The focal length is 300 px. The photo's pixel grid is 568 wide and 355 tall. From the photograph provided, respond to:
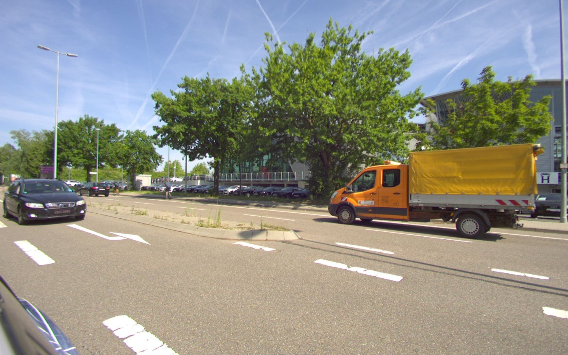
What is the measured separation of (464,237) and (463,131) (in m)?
7.16

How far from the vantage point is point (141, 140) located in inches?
1706

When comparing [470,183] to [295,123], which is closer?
[470,183]

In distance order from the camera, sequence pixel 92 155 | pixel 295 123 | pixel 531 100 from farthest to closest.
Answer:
pixel 92 155
pixel 295 123
pixel 531 100

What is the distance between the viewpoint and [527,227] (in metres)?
7.93

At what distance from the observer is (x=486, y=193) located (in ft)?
26.3

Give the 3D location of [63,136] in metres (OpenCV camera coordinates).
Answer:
(-38.71, -6.93, 52.93)

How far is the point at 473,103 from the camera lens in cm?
1361

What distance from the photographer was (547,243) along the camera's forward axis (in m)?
7.66

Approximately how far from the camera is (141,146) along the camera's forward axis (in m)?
42.2

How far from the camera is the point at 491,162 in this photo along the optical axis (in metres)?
8.00

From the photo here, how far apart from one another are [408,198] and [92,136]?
5946cm

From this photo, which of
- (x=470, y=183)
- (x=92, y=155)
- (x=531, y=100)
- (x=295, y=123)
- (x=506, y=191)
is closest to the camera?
(x=506, y=191)

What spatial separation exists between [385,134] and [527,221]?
32.0ft

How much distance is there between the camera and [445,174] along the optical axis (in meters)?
8.67

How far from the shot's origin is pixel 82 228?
9.07 metres

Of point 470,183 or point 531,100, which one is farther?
point 531,100

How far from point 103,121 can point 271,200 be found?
166 ft

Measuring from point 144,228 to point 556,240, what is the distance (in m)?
12.2

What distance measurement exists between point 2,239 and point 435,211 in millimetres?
12422

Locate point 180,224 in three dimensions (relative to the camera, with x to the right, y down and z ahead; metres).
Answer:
(-2.87, 1.35, 8.56)

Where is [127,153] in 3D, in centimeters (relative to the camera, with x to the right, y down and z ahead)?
(-2080, -305, 4037)

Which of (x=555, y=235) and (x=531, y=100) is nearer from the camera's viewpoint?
(x=555, y=235)
